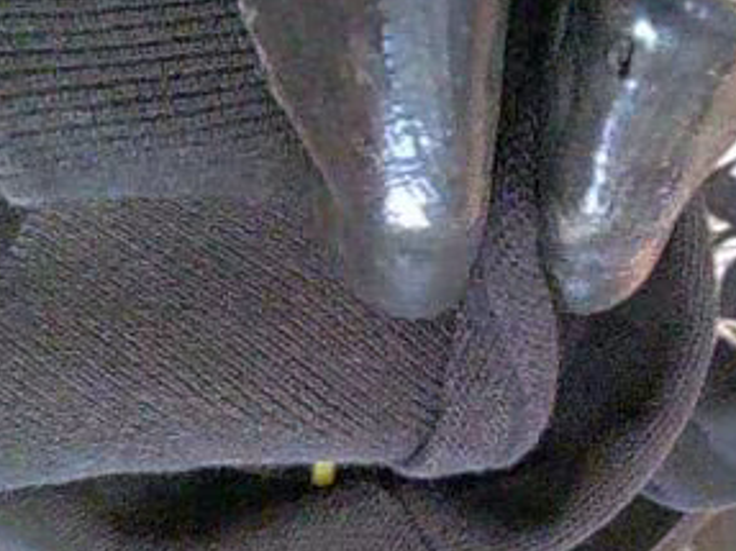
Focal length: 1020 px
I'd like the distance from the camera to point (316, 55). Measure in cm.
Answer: Roughly 6.6 cm.
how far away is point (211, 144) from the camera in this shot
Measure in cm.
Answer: About 9.6 cm.
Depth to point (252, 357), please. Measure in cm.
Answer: 10.6 cm or so.
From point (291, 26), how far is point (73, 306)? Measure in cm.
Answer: The distance is about 5.4 cm.
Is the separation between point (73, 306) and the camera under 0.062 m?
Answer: no
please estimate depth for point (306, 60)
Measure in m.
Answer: It's about 0.067 m away.
